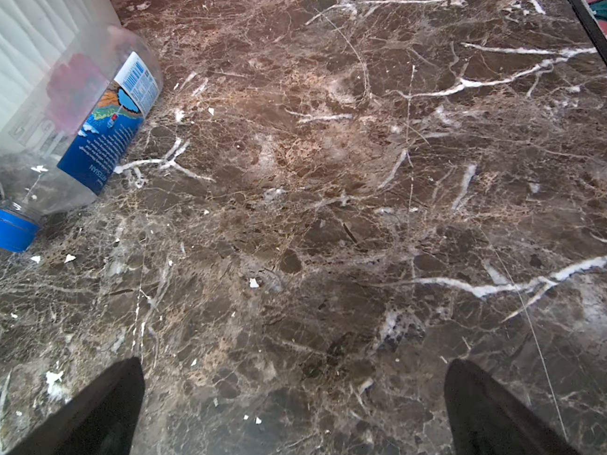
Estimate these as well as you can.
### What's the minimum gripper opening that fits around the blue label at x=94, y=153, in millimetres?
38 mm

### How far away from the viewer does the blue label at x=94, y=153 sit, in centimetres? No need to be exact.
24 cm

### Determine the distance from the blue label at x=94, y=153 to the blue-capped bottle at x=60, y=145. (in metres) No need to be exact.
0.02 m

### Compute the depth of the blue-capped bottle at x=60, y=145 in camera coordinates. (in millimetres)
220 mm

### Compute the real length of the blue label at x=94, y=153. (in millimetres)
103 mm

